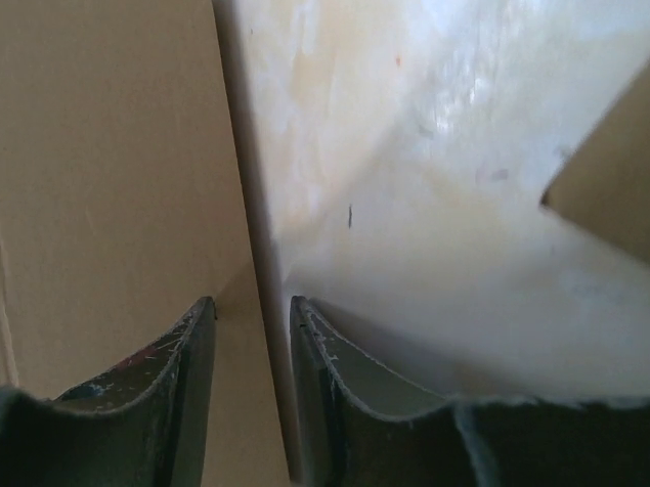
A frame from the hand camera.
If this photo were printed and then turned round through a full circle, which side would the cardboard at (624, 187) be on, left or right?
right
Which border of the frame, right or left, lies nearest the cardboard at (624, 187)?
right
